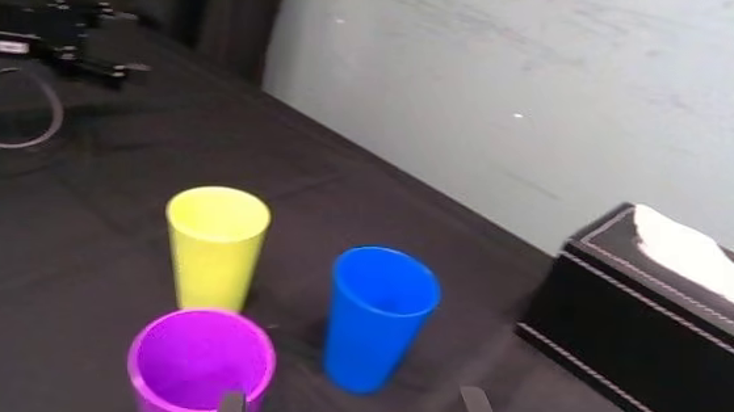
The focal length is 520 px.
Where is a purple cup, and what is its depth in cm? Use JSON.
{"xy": [192, 357], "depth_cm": 27.4}
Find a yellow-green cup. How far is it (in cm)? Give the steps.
Location: (215, 223)
Edge pixels: (171, 245), (258, 251)
Span in pixels = sqrt((258 - 171)^2 + (251 - 245)^2) = 87 px
Physical span: about 5.6 cm
Depth = focal length * physical span / span in pixels = 520 * 5.6 / 87 = 33.5 cm
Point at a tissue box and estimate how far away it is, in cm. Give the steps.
Location: (638, 331)
Edge pixels: (620, 405), (703, 288)
Span in pixels = sqrt((703 - 620)^2 + (405 - 288)^2) = 143 px
Physical span: about 10.0 cm
Depth = focal length * physical span / span in pixels = 520 * 10.0 / 143 = 36.4 cm
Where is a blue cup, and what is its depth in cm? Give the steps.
Location: (385, 293)
Edge pixels: (326, 372), (405, 255)
Span in pixels = sqrt((405 - 326)^2 + (372 - 255)^2) = 141 px
Physical span: about 9.3 cm
Depth = focal length * physical span / span in pixels = 520 * 9.3 / 141 = 34.3 cm
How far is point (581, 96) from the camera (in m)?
0.710
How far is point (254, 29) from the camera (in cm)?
96.3
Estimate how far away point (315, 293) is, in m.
0.418
